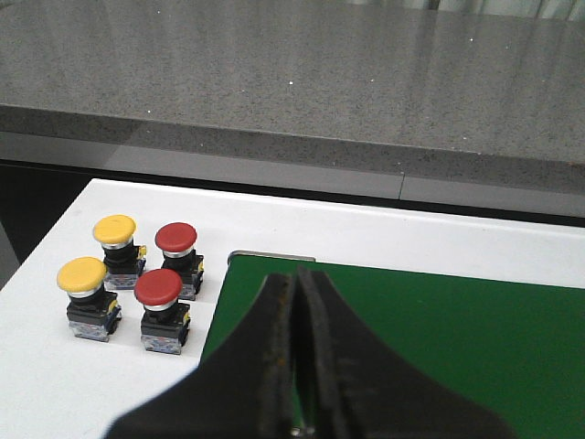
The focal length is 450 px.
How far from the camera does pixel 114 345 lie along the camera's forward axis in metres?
0.407

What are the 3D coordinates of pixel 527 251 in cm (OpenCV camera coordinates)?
(27.5, 6.1, 53.1)

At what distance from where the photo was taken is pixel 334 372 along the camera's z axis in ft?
0.252

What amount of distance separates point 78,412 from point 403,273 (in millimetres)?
290

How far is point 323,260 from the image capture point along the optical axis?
0.506m

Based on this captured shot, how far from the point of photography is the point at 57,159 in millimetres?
614

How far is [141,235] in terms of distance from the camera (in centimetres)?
52.6

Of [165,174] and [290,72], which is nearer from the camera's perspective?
[165,174]

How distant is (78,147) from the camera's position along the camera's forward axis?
59.4cm

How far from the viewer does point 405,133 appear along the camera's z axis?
549 mm

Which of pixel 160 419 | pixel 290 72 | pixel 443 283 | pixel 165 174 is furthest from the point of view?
pixel 290 72

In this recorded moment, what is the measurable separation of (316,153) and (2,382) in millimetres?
383

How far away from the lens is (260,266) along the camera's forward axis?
0.397 m

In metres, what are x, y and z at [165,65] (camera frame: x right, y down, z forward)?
(-0.195, -0.205, 0.689)

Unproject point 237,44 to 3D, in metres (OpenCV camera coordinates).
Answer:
(-0.097, -0.268, 0.778)

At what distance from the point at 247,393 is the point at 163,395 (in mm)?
13

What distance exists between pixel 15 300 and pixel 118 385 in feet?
0.501

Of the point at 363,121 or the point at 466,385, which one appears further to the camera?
the point at 363,121

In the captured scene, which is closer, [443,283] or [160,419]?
[160,419]

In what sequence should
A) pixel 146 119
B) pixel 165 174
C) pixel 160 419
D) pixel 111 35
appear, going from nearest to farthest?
pixel 160 419, pixel 146 119, pixel 165 174, pixel 111 35

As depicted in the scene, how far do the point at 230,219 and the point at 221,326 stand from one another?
8.67 inches

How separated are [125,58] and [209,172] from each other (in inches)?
10.40

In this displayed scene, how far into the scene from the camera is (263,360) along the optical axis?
79mm
